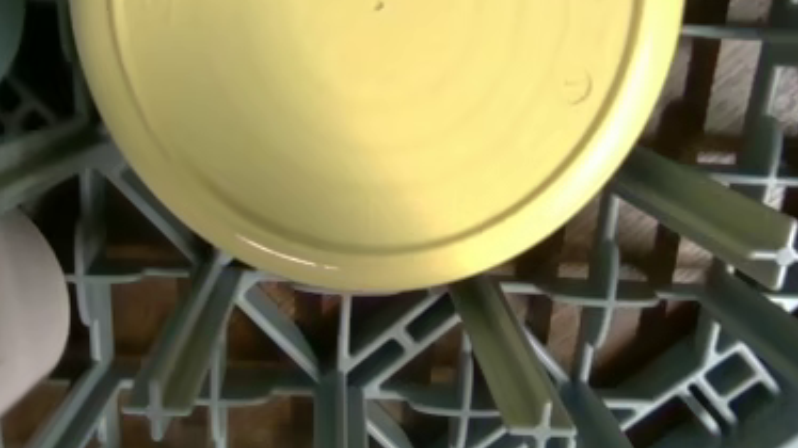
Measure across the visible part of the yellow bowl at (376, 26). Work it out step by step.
Real span ≈ 9.4 cm
Edges: (86, 73), (664, 73)
Span in pixels = 664 − 86 = 578 px
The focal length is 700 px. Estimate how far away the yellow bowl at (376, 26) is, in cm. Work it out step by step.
Depth = focal length × real span ÷ span in pixels = 700 × 9.4 ÷ 578 = 11.4 cm
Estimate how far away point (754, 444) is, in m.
0.214
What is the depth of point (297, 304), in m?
0.214
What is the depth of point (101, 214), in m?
0.202
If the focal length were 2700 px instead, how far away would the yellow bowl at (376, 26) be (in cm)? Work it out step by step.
Depth = focal length × real span ÷ span in pixels = 2700 × 9.4 ÷ 578 = 43.9 cm
